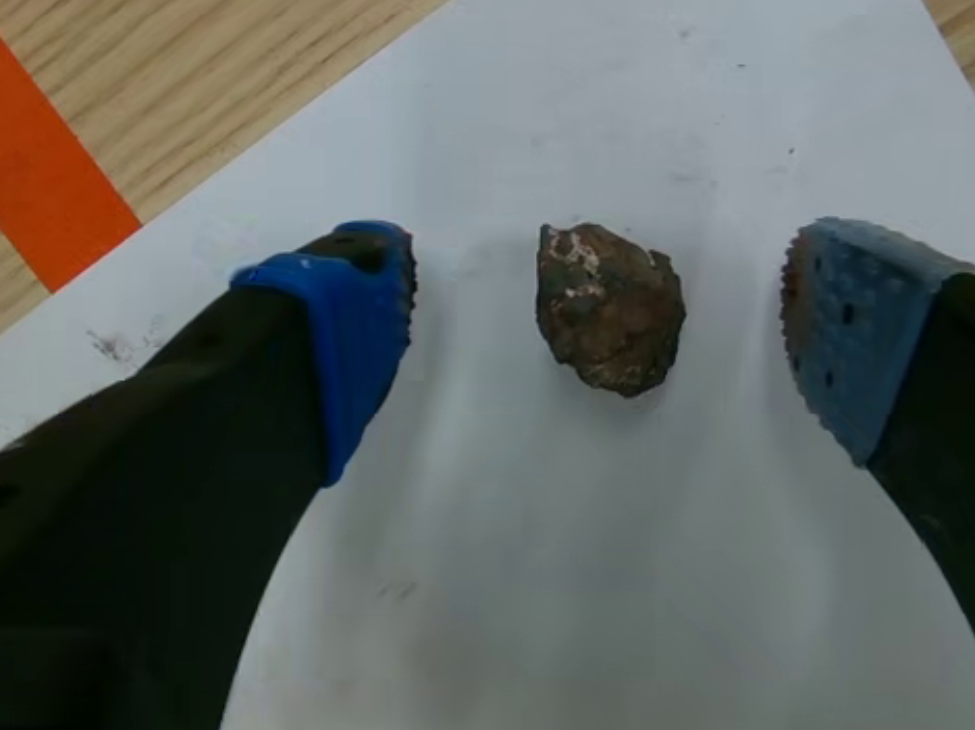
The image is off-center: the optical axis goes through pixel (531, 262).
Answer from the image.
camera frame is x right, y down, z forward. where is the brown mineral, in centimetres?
(1.1, 0.5, 11.7)
